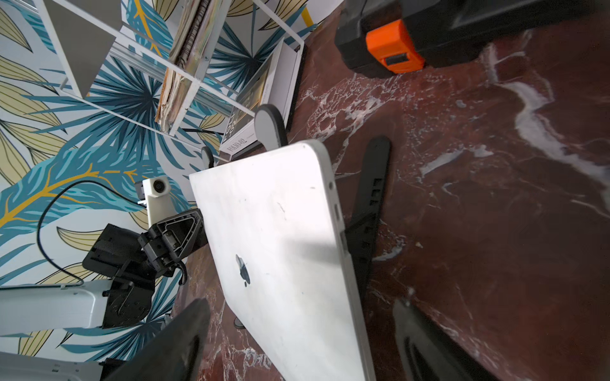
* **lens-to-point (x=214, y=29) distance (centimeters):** 33.6
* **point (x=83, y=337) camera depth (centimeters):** 59.9
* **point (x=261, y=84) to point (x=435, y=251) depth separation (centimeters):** 30.1
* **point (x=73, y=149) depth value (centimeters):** 61.5
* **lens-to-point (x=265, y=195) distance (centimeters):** 14.5
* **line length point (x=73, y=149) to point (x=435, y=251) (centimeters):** 89.4
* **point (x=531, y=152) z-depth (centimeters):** 13.9
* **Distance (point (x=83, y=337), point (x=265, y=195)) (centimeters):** 83.6
